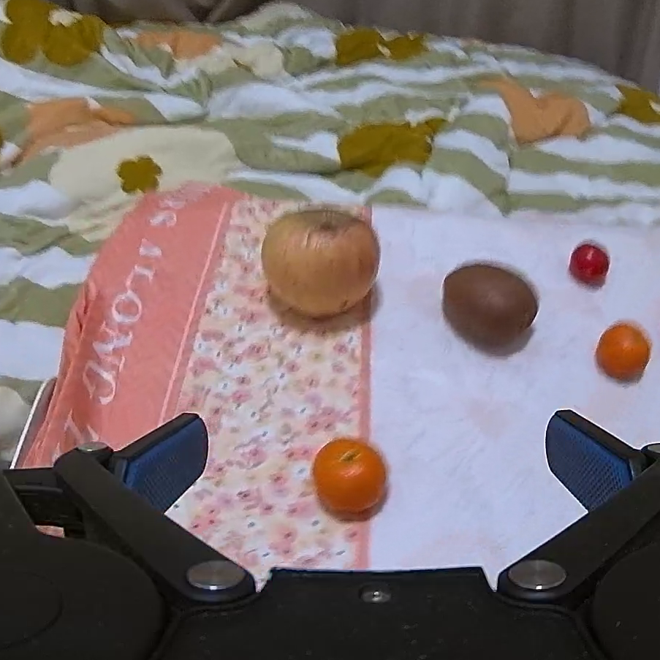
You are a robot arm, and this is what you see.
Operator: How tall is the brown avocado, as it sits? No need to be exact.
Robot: 0.04 m
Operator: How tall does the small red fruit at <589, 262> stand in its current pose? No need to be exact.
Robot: 0.02 m
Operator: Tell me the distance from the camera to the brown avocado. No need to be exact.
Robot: 0.32 m
